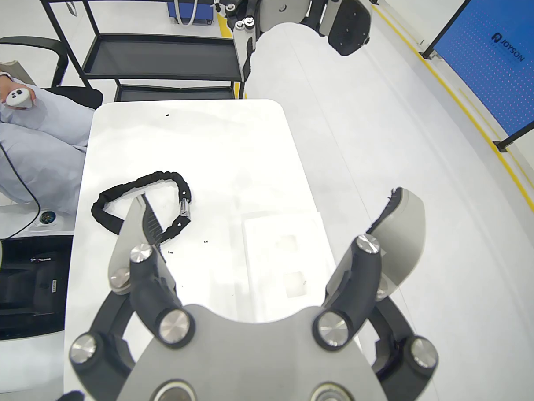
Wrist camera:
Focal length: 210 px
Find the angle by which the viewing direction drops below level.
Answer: around 65°
